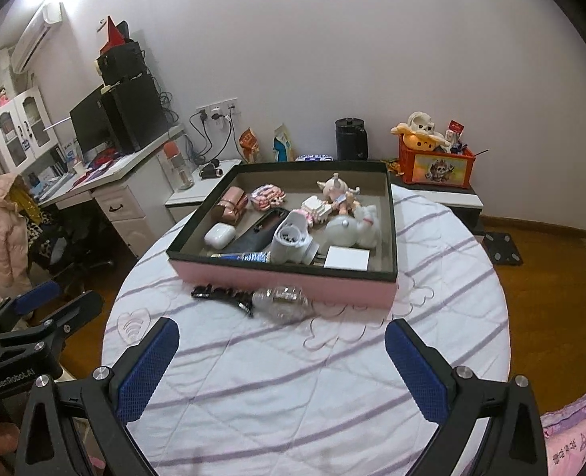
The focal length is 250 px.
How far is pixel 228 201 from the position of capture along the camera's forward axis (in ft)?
1.241

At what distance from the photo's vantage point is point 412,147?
2.783 feet

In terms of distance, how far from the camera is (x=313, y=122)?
3.618 feet

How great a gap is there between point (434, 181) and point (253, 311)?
3.232ft

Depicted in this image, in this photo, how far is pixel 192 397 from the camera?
0.200m

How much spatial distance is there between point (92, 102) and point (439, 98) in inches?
73.24

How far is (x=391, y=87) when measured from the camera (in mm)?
901

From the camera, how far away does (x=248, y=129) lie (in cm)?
117.1

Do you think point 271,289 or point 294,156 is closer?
point 271,289

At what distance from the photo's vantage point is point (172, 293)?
312 mm

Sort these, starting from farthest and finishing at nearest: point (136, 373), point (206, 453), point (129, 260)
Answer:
point (129, 260) > point (206, 453) > point (136, 373)

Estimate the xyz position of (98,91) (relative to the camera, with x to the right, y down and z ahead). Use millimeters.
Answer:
(-1072, -859, 873)

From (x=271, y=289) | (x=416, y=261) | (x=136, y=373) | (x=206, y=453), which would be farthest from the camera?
(x=416, y=261)

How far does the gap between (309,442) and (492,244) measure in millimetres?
1514

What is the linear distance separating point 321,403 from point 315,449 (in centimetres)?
4.6

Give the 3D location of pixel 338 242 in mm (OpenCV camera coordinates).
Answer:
(55, 5, 299)

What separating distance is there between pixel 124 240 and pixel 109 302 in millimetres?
507

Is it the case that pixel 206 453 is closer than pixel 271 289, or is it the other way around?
pixel 206 453

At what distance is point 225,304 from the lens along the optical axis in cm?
28.9

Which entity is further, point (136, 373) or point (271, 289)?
point (271, 289)

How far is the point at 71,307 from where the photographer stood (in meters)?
0.102

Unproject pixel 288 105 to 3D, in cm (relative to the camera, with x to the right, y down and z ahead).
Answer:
(-1.5, -63.7, 106.7)

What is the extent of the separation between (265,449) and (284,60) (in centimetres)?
124.8
